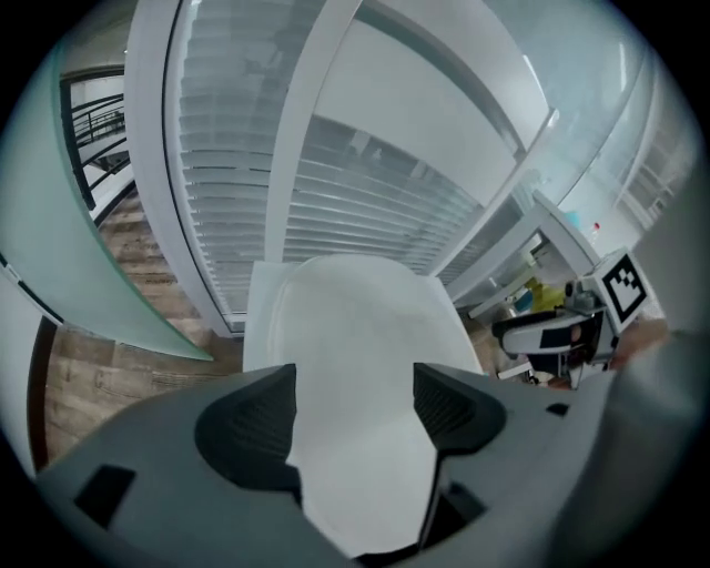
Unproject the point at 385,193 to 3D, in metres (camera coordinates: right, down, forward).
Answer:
(0.044, -0.129, 0.227)

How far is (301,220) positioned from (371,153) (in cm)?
12.9

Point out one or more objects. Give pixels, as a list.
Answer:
- cushion (355, 333)

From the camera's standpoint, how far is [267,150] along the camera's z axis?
147 mm

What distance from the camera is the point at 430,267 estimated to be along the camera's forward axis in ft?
1.24

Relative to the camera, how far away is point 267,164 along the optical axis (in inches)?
6.29

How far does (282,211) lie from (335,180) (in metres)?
0.08

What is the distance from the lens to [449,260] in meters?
0.35

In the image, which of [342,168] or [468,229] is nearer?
[342,168]

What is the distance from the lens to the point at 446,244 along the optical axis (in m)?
0.34

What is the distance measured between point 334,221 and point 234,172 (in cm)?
15.1

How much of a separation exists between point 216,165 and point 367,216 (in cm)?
21.8

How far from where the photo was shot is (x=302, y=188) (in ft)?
0.61

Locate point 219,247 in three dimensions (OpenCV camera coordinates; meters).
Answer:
(-0.221, -0.055, 0.226)

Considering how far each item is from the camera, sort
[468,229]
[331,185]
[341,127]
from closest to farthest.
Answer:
[341,127] < [331,185] < [468,229]

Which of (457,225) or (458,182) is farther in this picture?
(457,225)

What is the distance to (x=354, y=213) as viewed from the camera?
0.24 meters

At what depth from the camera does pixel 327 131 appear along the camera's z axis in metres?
0.14
